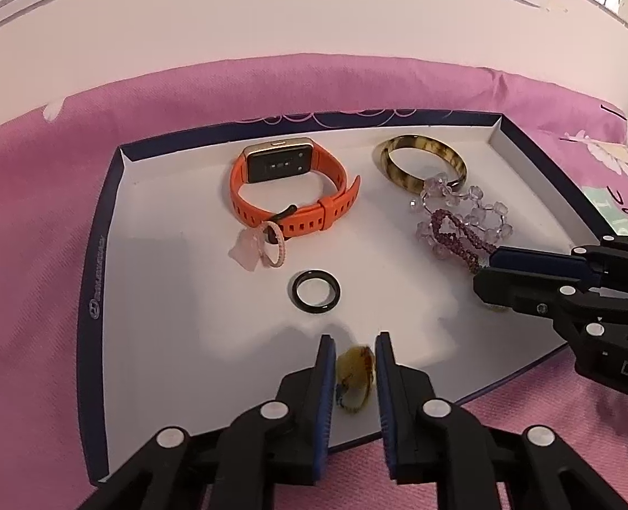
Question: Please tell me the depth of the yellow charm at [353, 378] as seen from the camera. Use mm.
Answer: 124

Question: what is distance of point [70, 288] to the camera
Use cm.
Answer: 15.3

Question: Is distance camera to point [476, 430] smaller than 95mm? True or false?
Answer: True

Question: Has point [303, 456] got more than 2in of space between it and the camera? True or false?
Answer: True

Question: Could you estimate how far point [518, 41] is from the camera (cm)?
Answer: 27.6

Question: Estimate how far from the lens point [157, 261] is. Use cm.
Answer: 16.4

